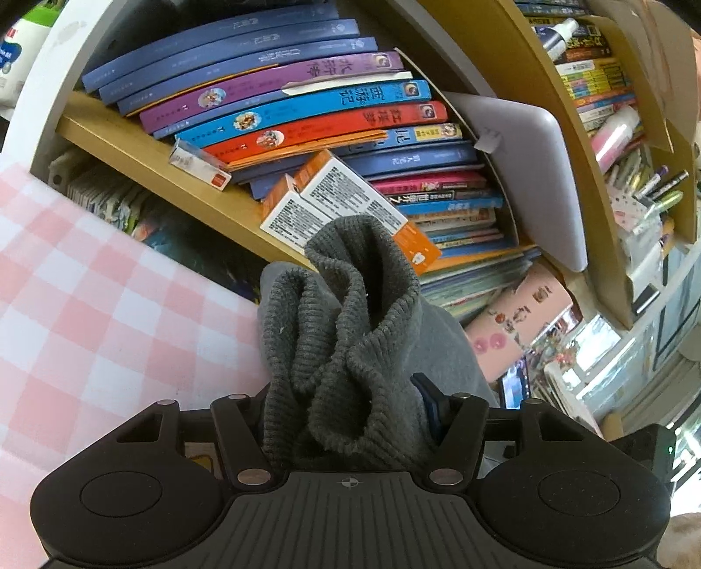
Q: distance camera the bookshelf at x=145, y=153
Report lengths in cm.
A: About 19.4 centimetres
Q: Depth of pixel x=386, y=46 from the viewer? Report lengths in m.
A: About 0.300 metres
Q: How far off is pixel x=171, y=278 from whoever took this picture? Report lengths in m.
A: About 0.190 metres
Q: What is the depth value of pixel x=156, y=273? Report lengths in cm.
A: About 18.1 centimetres
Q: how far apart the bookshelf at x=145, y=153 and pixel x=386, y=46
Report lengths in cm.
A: About 29.6 centimetres
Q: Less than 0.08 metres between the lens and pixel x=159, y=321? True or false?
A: False
